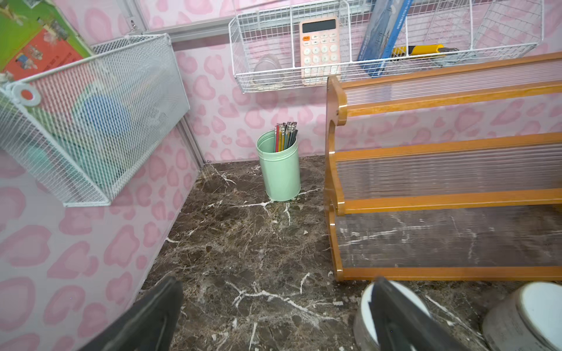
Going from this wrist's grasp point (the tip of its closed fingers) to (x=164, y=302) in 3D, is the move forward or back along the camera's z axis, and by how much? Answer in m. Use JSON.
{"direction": "back", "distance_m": 0.017}

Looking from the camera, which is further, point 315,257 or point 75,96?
point 315,257

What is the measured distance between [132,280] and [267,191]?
0.390 metres

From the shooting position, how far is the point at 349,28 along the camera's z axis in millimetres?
413

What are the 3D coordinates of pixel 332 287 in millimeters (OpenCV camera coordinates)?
(111, 203, 376)

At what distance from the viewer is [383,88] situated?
27.6cm

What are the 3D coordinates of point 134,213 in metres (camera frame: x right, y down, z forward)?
(-0.352, 0.090, 0.496)

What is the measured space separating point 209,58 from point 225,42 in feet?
0.209

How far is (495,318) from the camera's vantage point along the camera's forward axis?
0.914 ft

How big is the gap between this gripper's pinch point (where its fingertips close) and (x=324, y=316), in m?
0.323

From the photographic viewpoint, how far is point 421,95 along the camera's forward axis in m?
0.253

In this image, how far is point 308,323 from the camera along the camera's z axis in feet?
1.125

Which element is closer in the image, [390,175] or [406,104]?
[406,104]

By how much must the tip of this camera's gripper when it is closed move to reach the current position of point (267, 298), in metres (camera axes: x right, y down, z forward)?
(-0.013, 0.174, 0.286)

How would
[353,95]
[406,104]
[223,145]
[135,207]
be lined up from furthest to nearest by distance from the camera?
[223,145] > [135,207] > [353,95] > [406,104]

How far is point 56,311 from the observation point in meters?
0.341

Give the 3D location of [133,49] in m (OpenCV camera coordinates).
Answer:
(-0.281, -0.234, 0.392)

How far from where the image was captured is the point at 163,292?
79mm

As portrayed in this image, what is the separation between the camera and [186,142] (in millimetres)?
701

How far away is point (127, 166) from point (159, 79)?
21.0 centimetres

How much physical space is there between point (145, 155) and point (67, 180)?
127 mm

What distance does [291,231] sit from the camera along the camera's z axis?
47.9cm

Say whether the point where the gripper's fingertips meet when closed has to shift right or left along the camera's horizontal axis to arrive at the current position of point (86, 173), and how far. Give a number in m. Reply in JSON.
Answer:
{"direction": "left", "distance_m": 0.287}

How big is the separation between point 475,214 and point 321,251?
1.144ft

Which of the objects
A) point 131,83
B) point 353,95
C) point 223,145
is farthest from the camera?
point 223,145

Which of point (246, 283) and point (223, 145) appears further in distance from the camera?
point (223, 145)

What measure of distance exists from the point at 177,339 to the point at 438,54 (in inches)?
26.70
